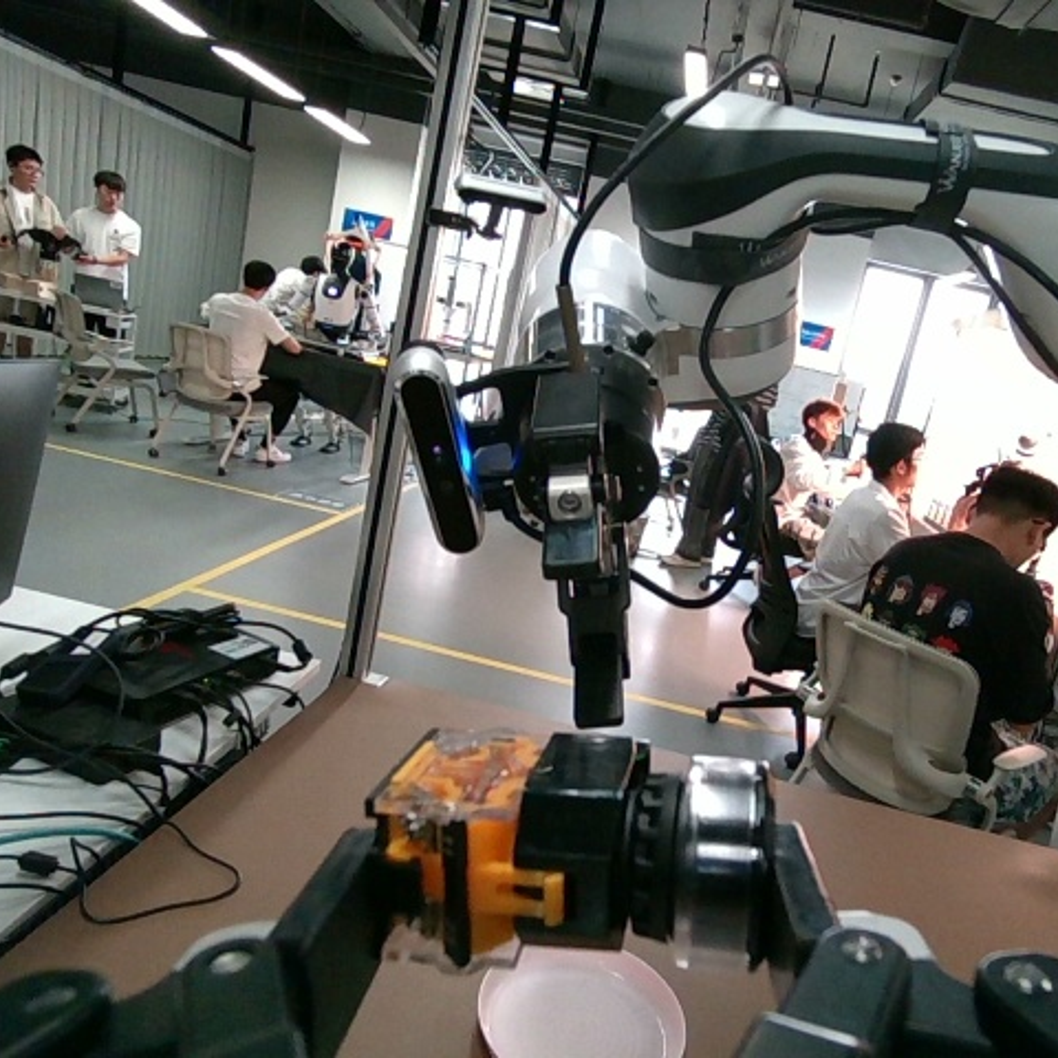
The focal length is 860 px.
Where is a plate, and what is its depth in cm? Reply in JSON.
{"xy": [565, 1003], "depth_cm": 76.4}
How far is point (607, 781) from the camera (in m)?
0.140
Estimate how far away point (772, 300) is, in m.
0.499
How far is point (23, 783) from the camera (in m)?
0.892
